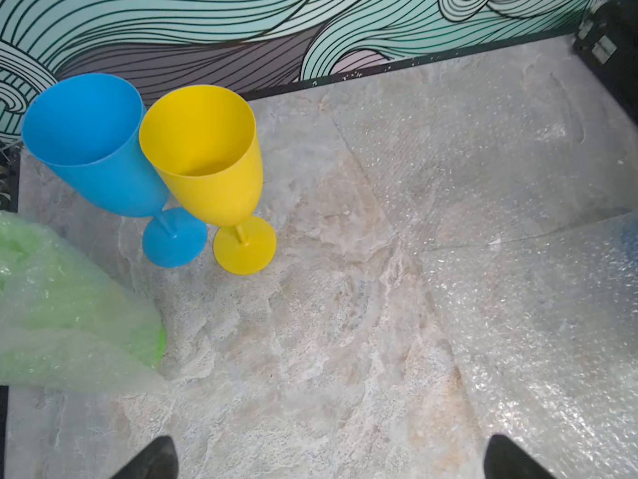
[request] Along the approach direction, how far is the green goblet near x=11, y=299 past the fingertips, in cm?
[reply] around 7.5cm
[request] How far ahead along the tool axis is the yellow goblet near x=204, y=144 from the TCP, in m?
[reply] around 0.231m
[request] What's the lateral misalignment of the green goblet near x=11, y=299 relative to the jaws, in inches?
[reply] left: 6.5in
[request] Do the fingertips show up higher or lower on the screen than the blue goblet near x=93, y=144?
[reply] lower
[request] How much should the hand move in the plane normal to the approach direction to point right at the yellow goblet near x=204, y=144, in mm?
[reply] left: 111mm; up: 55mm
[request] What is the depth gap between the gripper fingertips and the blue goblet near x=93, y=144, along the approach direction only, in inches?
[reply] around 8.8in
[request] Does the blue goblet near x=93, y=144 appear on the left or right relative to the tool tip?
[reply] left
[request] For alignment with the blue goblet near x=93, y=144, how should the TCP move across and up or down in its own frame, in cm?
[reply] left: 20.4cm; up: 5.6cm
